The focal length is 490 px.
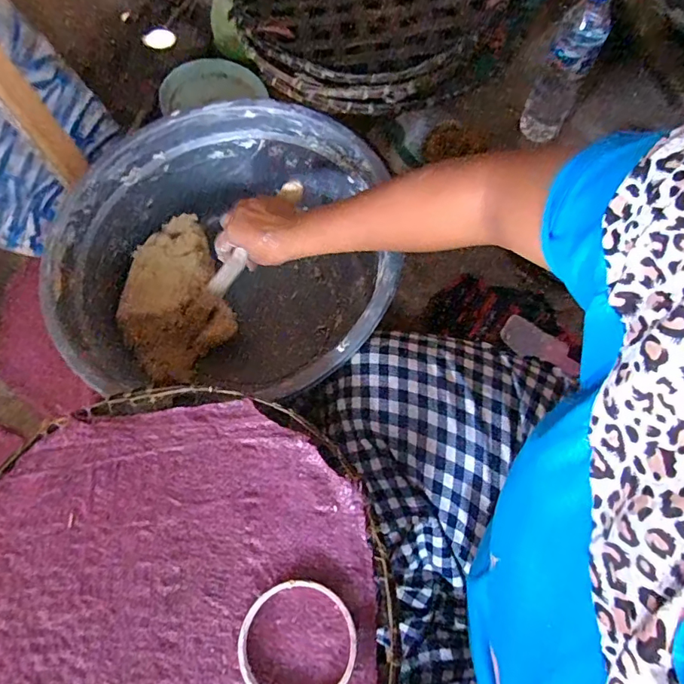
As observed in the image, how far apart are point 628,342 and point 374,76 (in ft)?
1.588

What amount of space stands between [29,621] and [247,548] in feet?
0.591

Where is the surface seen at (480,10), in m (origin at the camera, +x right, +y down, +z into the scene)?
(0.184, -0.437, 0.643)

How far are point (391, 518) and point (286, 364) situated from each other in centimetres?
29.1

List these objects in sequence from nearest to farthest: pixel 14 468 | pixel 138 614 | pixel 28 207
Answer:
pixel 138 614
pixel 14 468
pixel 28 207

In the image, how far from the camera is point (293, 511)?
16.31 inches

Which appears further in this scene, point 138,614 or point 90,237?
point 90,237

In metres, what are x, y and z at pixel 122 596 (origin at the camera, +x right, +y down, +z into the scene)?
(-0.180, 0.209, 0.398)

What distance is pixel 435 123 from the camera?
0.804 metres

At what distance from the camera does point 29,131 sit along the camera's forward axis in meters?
0.592

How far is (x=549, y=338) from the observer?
647 mm

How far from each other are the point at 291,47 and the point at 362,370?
42.8cm

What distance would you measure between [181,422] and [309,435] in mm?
120

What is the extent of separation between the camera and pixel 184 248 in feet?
2.177

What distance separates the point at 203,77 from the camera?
2.743 feet

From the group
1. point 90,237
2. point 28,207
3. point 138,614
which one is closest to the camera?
point 138,614

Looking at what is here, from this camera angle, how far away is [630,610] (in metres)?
0.234

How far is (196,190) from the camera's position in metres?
0.722

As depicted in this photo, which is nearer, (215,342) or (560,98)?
(215,342)

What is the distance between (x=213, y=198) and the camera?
74.1 centimetres

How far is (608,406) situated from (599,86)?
2.257 ft

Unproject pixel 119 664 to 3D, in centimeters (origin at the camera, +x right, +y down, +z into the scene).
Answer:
(-17.4, 25.2, 38.0)

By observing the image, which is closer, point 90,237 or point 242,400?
point 242,400
